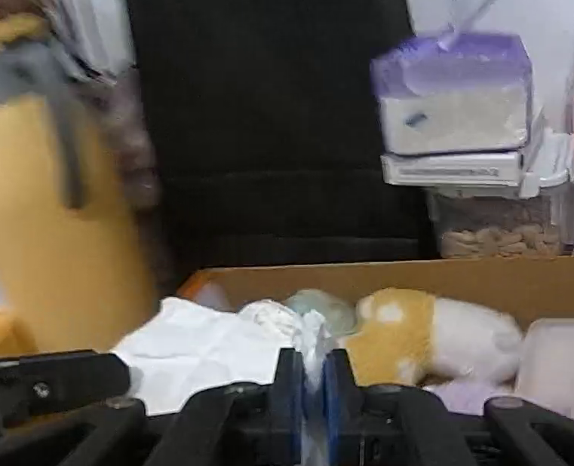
- farther from viewpoint point x=333, y=93 vs point x=234, y=397: point x=333, y=93
- point x=356, y=44 observed depth (mm): 406
- point x=357, y=8 depth from viewpoint (mm): 393
- point x=73, y=439 z-depth (mm): 79
- viewer distance to point x=97, y=430 (mm): 80
- point x=495, y=21 distance to camera (mm): 447
- line length point x=97, y=430 to point x=333, y=93 (mm): 388
